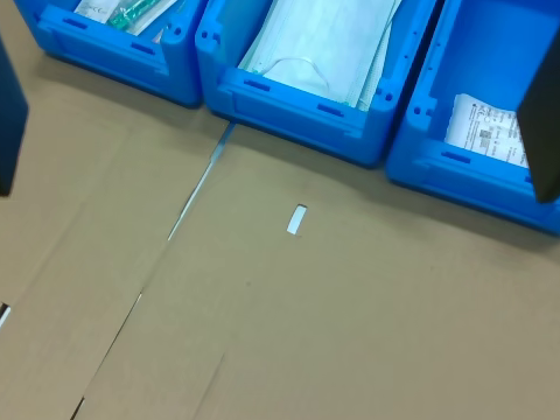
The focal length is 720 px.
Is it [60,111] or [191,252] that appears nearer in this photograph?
[191,252]

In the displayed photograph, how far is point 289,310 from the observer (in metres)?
0.52

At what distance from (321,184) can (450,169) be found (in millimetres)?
105

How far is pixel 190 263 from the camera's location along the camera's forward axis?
53.1 centimetres

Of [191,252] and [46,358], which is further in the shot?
[191,252]

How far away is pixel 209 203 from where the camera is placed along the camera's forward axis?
1.831 ft

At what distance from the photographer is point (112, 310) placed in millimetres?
507

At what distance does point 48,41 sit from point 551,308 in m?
0.44

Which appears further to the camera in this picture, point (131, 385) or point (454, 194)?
point (454, 194)

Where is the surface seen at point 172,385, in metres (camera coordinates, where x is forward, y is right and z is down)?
(0.484, -0.072, 0.118)

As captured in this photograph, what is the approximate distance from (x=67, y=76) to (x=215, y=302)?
246 mm

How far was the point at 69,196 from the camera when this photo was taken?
21.69 inches

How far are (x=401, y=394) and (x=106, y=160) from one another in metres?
0.28

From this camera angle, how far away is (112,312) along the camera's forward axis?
19.93 inches

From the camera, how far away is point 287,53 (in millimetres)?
604

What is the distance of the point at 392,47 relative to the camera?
24.61 inches

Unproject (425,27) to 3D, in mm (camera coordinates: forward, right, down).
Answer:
(504, 100, -127)

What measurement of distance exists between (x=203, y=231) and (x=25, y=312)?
139mm

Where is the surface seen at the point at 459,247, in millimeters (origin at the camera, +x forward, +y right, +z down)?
(555, 135, 29)

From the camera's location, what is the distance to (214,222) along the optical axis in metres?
0.55

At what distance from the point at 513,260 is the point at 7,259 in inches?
14.74

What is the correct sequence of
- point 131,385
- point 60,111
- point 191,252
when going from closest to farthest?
point 131,385
point 191,252
point 60,111

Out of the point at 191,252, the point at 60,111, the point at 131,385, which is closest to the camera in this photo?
the point at 131,385
